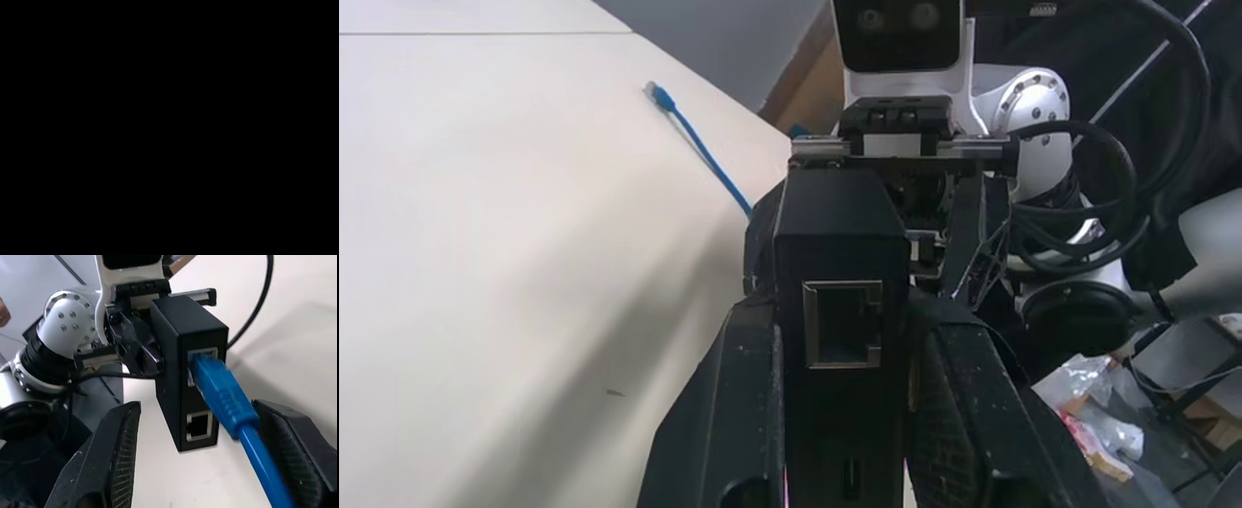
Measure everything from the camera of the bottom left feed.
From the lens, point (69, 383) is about 305mm away.
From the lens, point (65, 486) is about 61mm away.
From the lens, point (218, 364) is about 103mm away.
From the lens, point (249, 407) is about 79mm away.
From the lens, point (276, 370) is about 267mm away.
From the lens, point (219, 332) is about 107mm away.
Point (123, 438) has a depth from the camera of 72mm.
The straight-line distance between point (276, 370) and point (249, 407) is 207mm.
